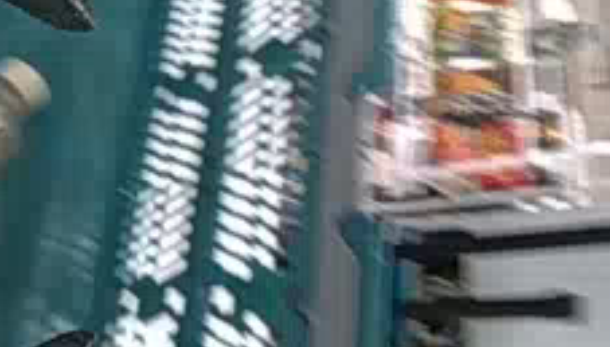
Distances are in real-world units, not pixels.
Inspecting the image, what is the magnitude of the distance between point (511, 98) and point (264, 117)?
1.154 metres

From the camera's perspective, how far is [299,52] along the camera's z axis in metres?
0.410

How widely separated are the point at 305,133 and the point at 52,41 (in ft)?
0.740

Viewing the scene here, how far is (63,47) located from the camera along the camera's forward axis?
46.8 centimetres

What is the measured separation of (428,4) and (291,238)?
130.5 cm

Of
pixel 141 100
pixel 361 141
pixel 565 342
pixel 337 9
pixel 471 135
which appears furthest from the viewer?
pixel 565 342

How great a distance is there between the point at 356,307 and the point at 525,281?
6.301ft

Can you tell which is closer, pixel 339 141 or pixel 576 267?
pixel 339 141

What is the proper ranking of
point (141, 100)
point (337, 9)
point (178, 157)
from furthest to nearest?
1. point (141, 100)
2. point (178, 157)
3. point (337, 9)

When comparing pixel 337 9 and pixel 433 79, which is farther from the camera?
pixel 433 79

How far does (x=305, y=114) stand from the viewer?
1.273ft

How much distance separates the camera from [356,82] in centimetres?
37.0

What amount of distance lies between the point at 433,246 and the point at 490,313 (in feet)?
0.861

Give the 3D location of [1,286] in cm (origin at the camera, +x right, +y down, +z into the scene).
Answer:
(-20.7, 7.7, 40.5)

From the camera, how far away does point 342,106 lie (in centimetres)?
37.1

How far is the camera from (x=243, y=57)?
44.9 centimetres

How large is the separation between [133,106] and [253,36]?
13.4 centimetres

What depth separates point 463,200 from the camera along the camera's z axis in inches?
56.64

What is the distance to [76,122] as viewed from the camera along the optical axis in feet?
1.539

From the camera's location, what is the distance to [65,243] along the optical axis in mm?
444

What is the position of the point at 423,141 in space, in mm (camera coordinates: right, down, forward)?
(290, -79, 1421)

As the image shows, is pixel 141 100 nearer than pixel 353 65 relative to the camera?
No

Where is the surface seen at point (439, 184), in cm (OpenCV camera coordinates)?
(32.6, 2.6, 140.3)
